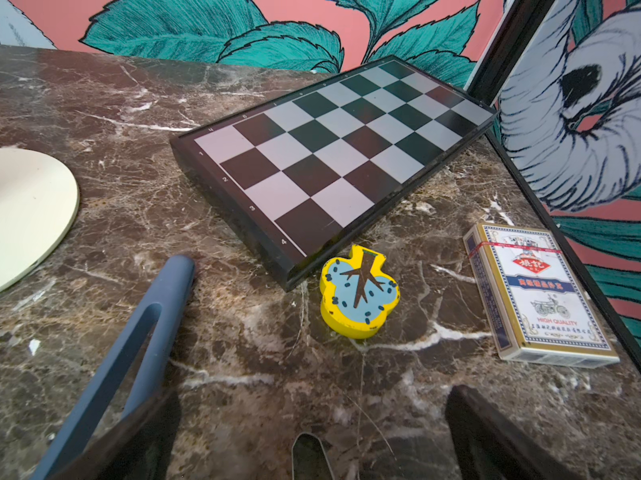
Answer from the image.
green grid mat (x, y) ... not in the image
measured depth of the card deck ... 18.2 centimetres
